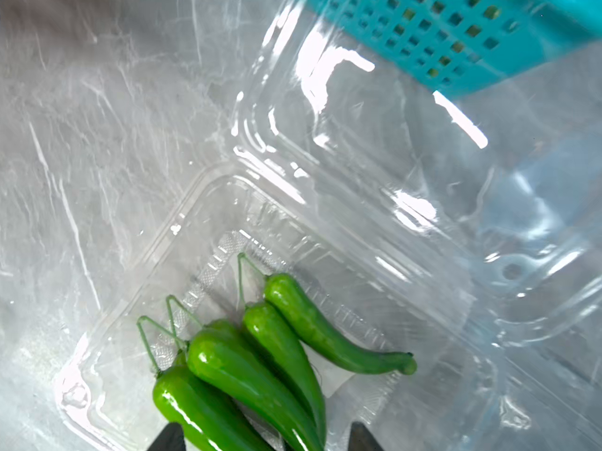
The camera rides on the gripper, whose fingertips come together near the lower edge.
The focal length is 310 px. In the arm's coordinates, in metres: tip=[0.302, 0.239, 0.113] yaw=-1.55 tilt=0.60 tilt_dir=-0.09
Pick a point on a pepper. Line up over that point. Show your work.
Pepper: at (266, 324)
Spot straight below the gripper: (257, 387)
Offset right in the picture ≈ 0.006 m
Offset up in the picture ≈ 0.028 m
Picture right, in the arm's axes = (cos(yaw), sin(yaw)) = (cos(-1.55), sin(-1.55)) = (0.021, -1.000)
Picture up, in the arm's axes = (-sin(yaw), cos(yaw)) = (1.000, 0.021)
Move = offset right × picture right + offset up × picture up = 0.006 × (0.021, -1.000) + 0.028 × (1.000, 0.021) = (0.028, -0.005) m
Target = tip + move = (0.302, 0.239) + (0.028, -0.005) = (0.330, 0.234) m
Distance to move = √(0.028² + (-0.005)²) = 0.028 m
Lined up already (within 0.02 m)? 0.028 ≥ 0.02, so no
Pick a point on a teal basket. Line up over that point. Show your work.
Teal basket: at (465, 37)
Spot straight below the gripper: (257, 387)
Offset right in the picture ≈ 0.112 m
Offset up in the picture ≈ 0.174 m
Picture right, in the arm's axes = (cos(yaw), sin(yaw)) = (cos(-1.55), sin(-1.55)) = (0.021, -1.000)
Picture up, in the arm's axes = (-sin(yaw), cos(yaw)) = (1.000, 0.021)
Move = offset right × picture right + offset up × picture up = 0.112 × (0.021, -1.000) + 0.174 × (1.000, 0.021) = (0.176, -0.108) m
Target = tip + move = (0.302, 0.239) + (0.176, -0.108) = (0.478, 0.131) m
Distance to move = √(0.176² + (-0.108)²) = 0.206 m
Lined up already (within 0.02 m)? 0.206 ≥ 0.02, so no
